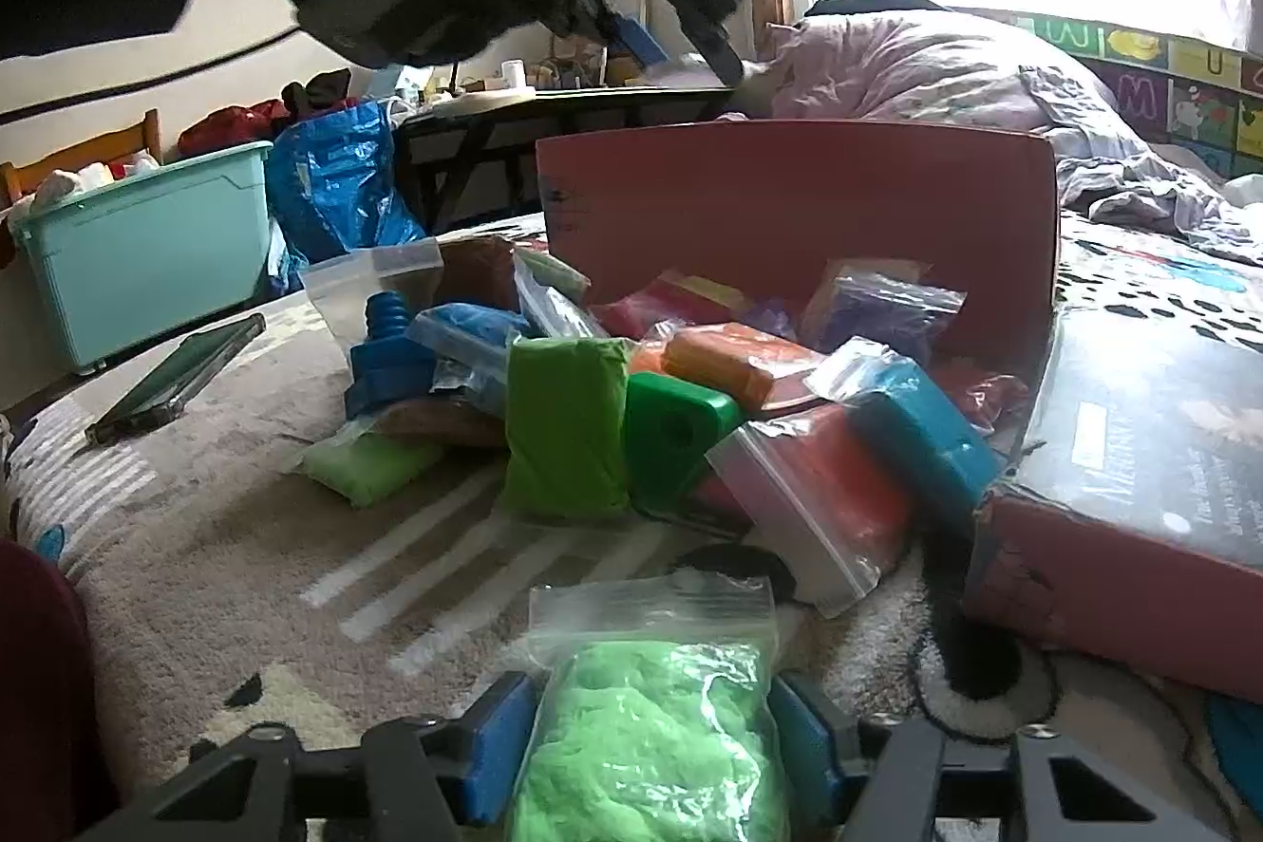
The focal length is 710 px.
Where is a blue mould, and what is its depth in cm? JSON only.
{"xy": [386, 366], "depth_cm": 23.7}
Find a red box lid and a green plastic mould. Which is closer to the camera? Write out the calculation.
Red box lid: at (1217, 504), depth ≈ 13.1 cm
Green plastic mould: at (676, 433), depth ≈ 19.4 cm
Depths: 13.1 < 19.4
Answer: red box lid
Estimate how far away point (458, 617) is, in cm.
18.0
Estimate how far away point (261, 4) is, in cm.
117.6
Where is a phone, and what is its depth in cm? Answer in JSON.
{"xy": [177, 381], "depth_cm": 36.8}
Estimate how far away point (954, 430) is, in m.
0.187
